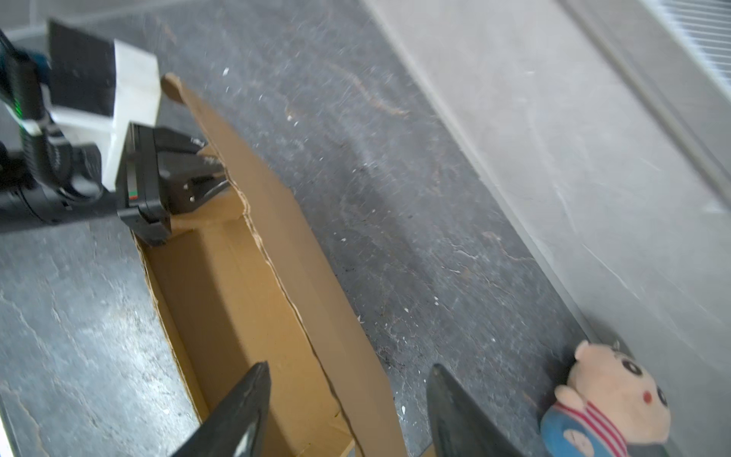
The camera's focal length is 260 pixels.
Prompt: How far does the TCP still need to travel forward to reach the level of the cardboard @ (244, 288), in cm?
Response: Approximately 21.2 cm

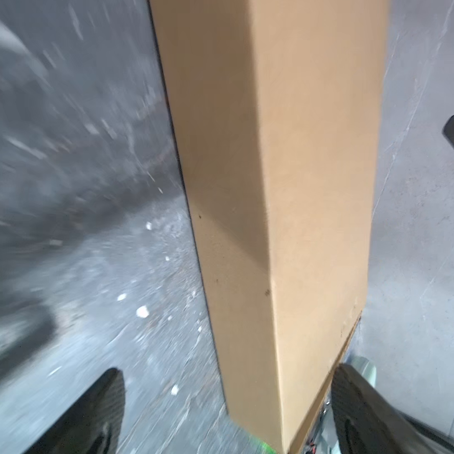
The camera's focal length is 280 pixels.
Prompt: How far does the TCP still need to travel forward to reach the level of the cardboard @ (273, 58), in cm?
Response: Approximately 4.8 cm

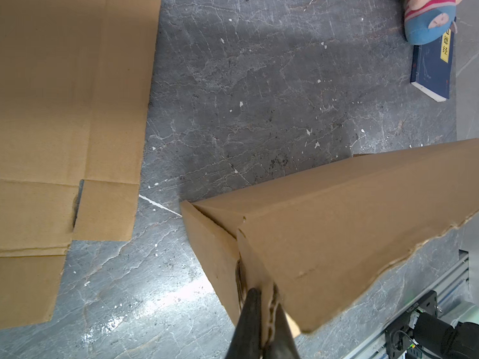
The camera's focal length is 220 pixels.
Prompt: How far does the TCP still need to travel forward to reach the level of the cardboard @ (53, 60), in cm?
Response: Approximately 14.5 cm

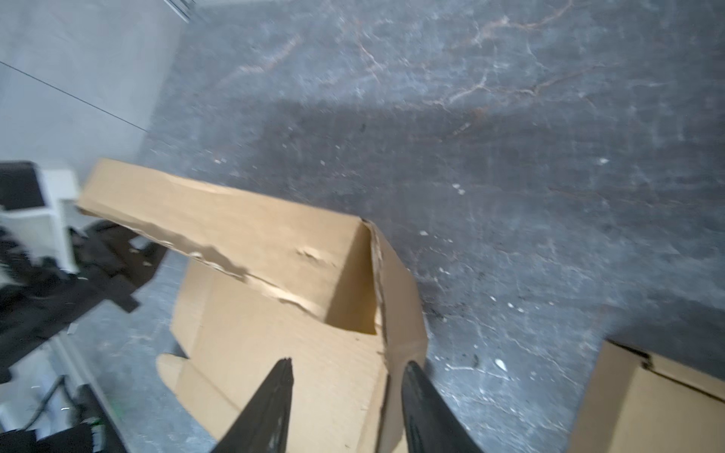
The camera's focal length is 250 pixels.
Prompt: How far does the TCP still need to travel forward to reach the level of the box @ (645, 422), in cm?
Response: Approximately 1.8 cm

